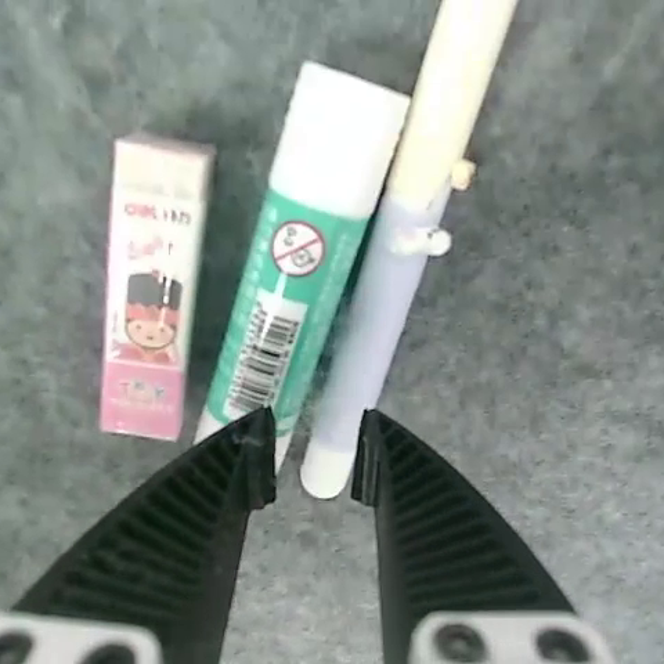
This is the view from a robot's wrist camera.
Input: Along the viewing direction, how far away is the loose pen, in metres? Use a full sentence.
Output: From the look of it, the loose pen is 0.123 metres from the camera.
Input: Measured side to side, is the green glue stick larger than 0.03 metres? Reply YES or NO.
Output: NO
Input: how long is the thing, the green glue stick
Give it in metres. Use a full sentence.
Output: A ruler laid along the green glue stick would read about 0.070 metres.
Input: Find the distance between the green glue stick and the camera. Give it in metres. Use a full sentence.
Output: The camera is separated from the green glue stick by 0.117 metres.
